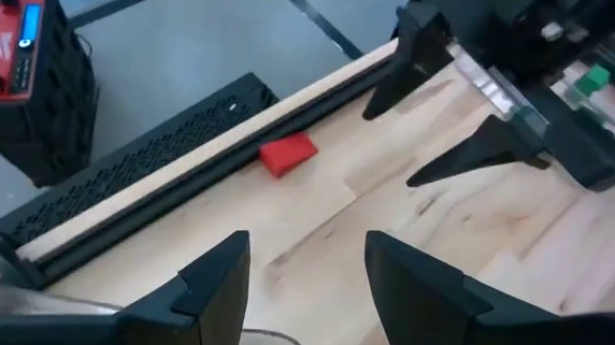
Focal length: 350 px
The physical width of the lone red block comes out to 3.2 centimetres.
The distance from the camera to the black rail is 32.0 centimetres.
